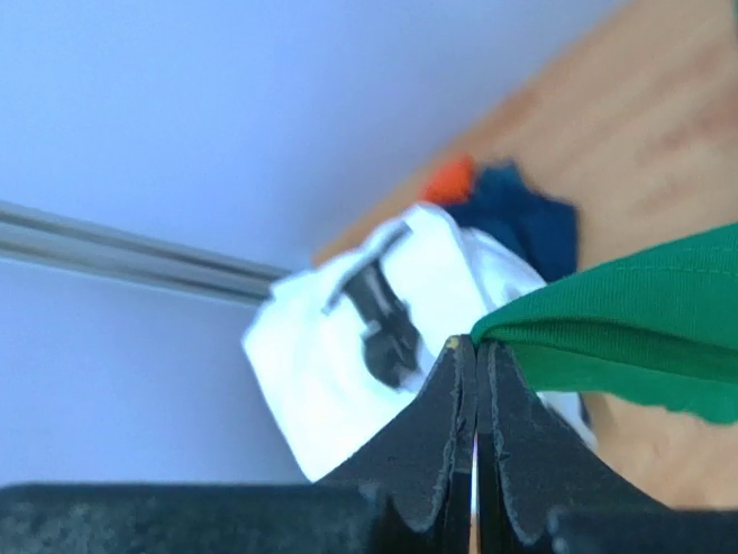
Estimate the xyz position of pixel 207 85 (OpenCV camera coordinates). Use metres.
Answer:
(-0.112, -0.136, 0.539)

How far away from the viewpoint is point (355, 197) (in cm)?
70.7

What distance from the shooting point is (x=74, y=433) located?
0.560 metres

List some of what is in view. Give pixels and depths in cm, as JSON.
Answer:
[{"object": "dark blue t-shirt", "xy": [521, 219], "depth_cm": 55.7}]

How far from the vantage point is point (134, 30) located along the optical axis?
48.4cm

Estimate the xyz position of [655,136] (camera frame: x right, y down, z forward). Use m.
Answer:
(0.221, -0.108, 0.534)

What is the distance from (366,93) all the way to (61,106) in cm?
21.7

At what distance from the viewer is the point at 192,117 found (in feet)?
1.841

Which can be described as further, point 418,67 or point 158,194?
point 158,194

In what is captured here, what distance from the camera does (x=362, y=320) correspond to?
1.888 ft

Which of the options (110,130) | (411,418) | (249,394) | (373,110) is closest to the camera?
(411,418)

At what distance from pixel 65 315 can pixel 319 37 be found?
291mm

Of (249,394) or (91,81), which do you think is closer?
(91,81)

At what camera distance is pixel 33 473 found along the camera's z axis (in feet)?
1.725

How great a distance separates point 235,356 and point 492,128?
0.315 meters

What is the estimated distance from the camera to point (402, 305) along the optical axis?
0.551 m

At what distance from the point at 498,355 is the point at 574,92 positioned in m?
0.516

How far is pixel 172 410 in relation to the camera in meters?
0.625
